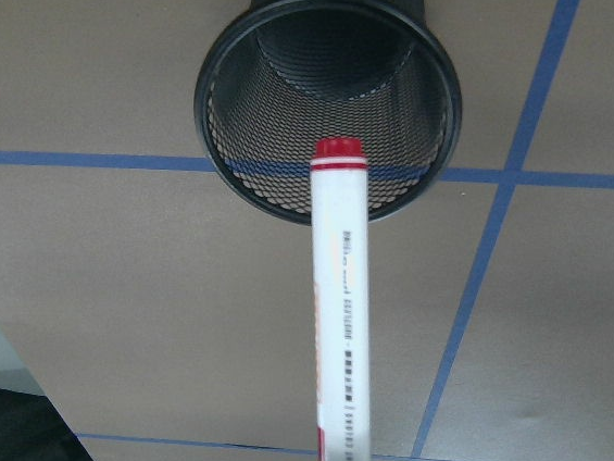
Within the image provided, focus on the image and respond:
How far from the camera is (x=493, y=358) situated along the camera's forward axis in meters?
0.428

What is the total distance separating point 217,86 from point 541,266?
0.269 m

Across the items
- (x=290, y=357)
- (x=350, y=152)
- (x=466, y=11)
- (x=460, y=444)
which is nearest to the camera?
(x=350, y=152)

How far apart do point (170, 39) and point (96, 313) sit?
270mm

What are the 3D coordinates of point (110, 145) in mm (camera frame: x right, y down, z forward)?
(-124, -54, 318)

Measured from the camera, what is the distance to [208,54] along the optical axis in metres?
0.169

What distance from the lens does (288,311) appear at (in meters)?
0.414

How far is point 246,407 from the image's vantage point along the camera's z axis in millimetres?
528

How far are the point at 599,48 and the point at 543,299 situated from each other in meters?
0.191

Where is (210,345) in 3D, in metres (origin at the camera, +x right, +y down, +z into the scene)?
(-0.088, 0.105, 0.458)

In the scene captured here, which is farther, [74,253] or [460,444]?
[460,444]

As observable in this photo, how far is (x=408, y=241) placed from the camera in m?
0.349

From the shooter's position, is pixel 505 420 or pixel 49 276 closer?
pixel 49 276

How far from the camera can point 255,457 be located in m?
0.610

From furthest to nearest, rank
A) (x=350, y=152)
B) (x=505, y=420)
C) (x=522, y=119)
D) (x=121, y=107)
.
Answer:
1. (x=505, y=420)
2. (x=121, y=107)
3. (x=522, y=119)
4. (x=350, y=152)

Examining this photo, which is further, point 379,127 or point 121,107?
point 121,107

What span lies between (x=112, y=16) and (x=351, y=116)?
0.135 metres

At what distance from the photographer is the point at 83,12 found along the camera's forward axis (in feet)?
0.864

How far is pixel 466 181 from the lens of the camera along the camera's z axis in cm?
31.0

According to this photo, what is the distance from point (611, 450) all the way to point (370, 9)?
553 millimetres

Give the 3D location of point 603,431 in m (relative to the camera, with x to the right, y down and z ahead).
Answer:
(0.293, 0.198, 0.491)

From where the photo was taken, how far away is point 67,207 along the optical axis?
1.175 ft

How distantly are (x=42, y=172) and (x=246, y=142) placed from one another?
0.190 m
